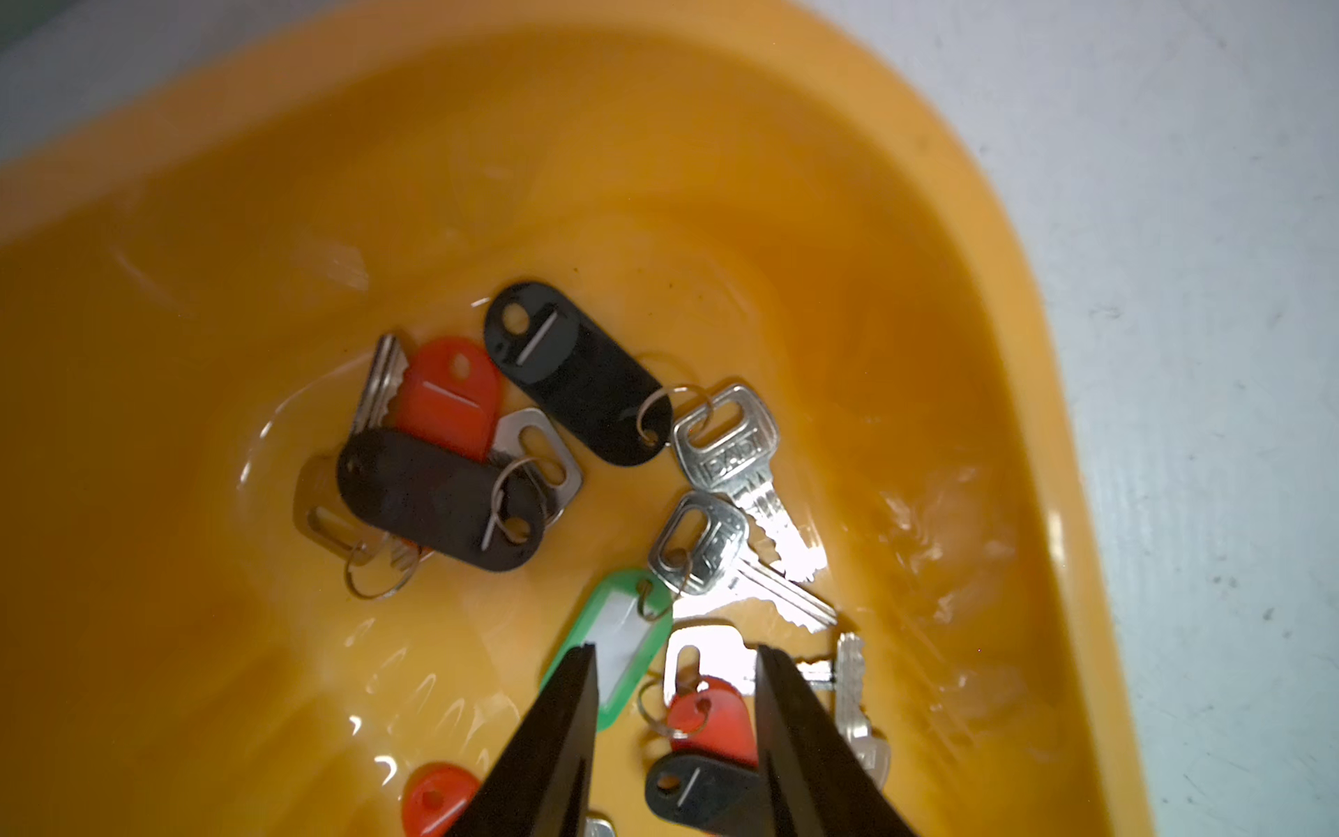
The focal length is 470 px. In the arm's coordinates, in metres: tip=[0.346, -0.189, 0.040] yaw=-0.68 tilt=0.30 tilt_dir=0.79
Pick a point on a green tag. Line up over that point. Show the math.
Green tag: pixel (622, 645)
Spot straight below the gripper: (668, 606)
Error right in the image: about -0.012 m
Error up in the image: about -0.009 m
Image right, in the arm's axes = (cos(yaw), sin(yaw)) = (cos(-0.68), sin(-0.68)) = (0.778, -0.629)
Image up, in the arm's axes = (-sin(yaw), cos(yaw)) = (0.629, 0.778)
Move = error right * image right + error up * image up = -0.012 * (0.778, -0.629) + (-0.009) * (0.629, 0.778) = (-0.015, 0.001) m
Goal = tip + move = (0.346, -0.189) + (-0.015, 0.001) = (0.331, -0.188) m
Distance to move = sqrt((-0.015)^2 + 0.001^2) = 0.015 m
Lined up before the move (within 0.02 m)? 0.015 < 0.02, so yes
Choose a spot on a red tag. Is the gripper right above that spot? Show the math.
Red tag: pixel (715, 718)
Spot straight below the gripper: (668, 606)
Error right in the image: about 0.012 m
Error up in the image: about -0.031 m
Image right, in the arm's axes = (cos(yaw), sin(yaw)) = (cos(-0.68), sin(-0.68)) = (0.778, -0.629)
Image up, in the arm's axes = (-sin(yaw), cos(yaw)) = (0.629, 0.778)
Move = error right * image right + error up * image up = 0.012 * (0.778, -0.629) + (-0.031) * (0.629, 0.778) = (-0.010, -0.032) m
Goal = tip + move = (0.346, -0.189) + (-0.010, -0.032) = (0.336, -0.221) m
Distance to move = sqrt((-0.010)^2 + (-0.032)^2) = 0.034 m
Lined up (within 0.02 m)? 0.034 >= 0.02, so no
